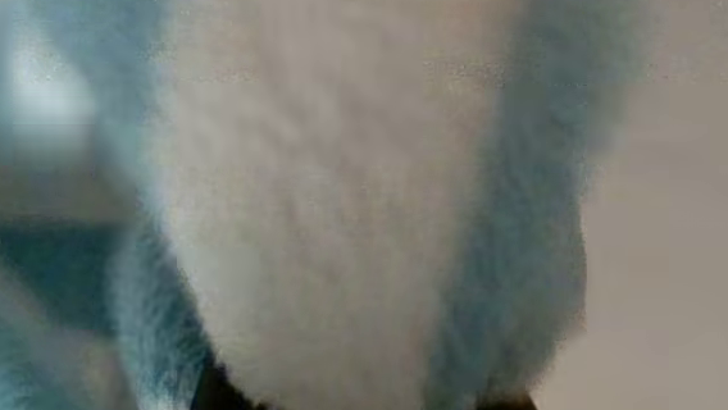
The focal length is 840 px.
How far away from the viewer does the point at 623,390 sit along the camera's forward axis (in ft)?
0.888

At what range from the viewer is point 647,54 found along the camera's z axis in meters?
0.266

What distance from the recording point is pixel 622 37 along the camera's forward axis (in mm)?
265

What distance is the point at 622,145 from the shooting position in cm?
26.6

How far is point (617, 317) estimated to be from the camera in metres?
0.269

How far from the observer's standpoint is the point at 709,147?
0.886ft

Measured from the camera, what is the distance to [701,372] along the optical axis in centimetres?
27.4
